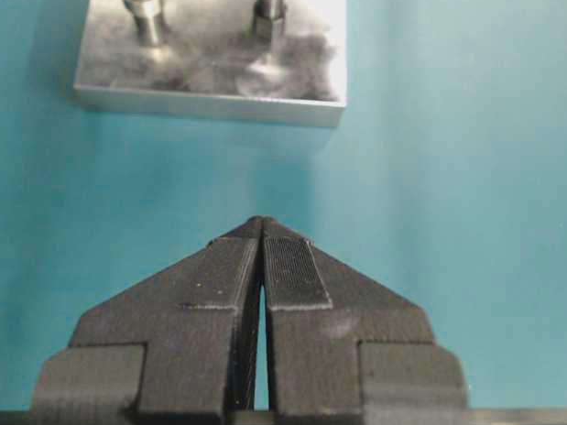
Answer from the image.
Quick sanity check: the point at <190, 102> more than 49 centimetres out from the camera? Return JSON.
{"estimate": false}
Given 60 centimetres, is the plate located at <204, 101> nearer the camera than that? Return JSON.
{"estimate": true}
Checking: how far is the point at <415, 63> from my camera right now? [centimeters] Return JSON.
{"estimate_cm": 35.7}
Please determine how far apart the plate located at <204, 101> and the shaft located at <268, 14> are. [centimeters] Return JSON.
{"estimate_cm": 5.8}
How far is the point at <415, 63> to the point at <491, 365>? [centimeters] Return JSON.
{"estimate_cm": 18.1}
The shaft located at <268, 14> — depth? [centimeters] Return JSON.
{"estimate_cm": 31.3}
